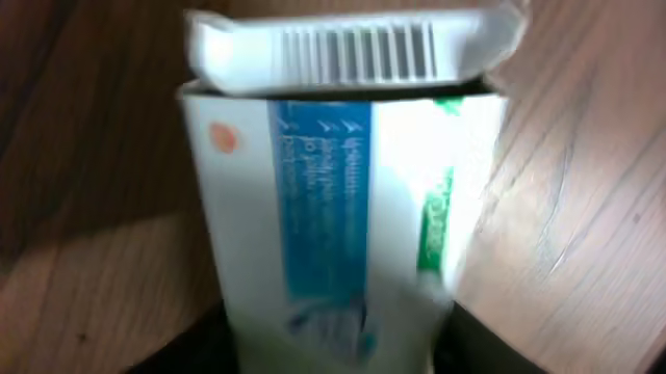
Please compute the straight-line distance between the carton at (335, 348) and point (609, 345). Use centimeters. around 25.3 cm
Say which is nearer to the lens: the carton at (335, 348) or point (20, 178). the carton at (335, 348)
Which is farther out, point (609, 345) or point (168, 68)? point (609, 345)
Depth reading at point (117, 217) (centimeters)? around 12.1 cm
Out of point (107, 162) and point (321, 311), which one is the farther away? point (107, 162)
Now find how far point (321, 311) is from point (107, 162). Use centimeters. around 9.7 cm
